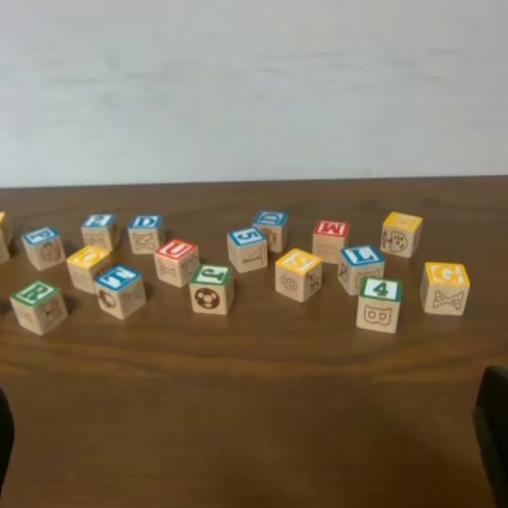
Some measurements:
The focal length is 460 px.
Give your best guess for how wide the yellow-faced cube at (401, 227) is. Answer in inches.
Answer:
1.2 inches
